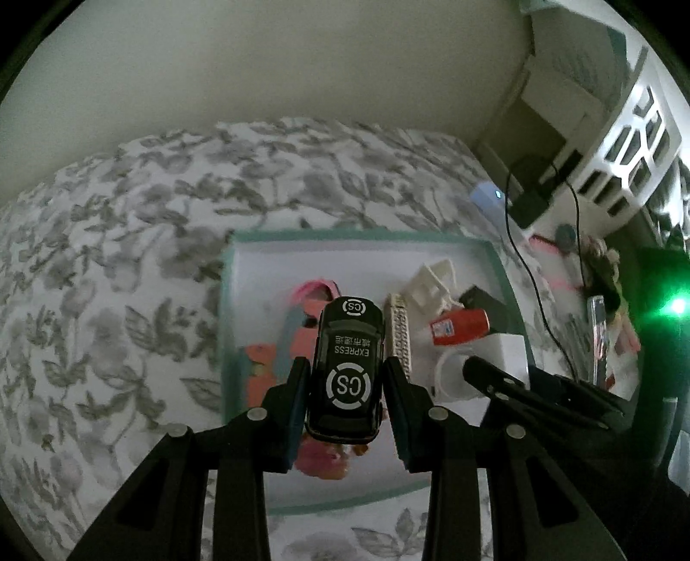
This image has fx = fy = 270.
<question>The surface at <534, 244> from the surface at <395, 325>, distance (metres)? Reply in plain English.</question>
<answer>roughly 0.339 m</answer>
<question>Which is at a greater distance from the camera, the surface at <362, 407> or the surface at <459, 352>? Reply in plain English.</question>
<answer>Farther: the surface at <459, 352></answer>
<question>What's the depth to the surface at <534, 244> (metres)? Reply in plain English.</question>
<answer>It's 0.366 m away.</answer>
